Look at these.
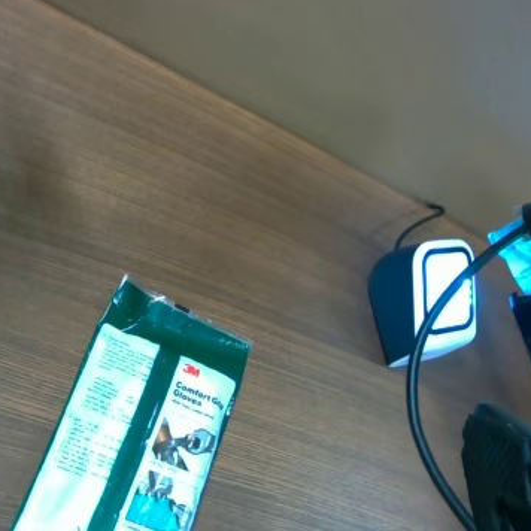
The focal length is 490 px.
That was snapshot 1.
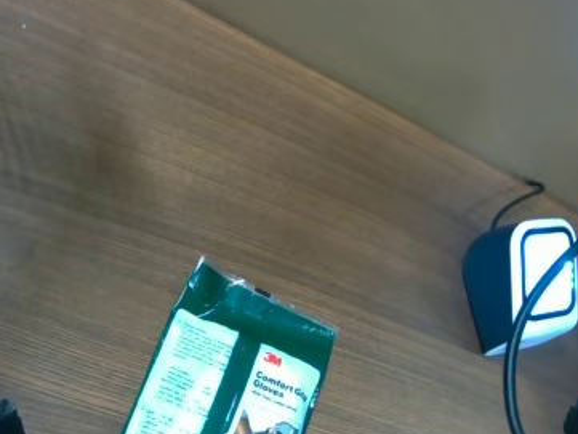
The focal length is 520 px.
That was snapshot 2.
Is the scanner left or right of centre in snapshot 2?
right
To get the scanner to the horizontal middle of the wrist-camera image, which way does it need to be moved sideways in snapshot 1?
left
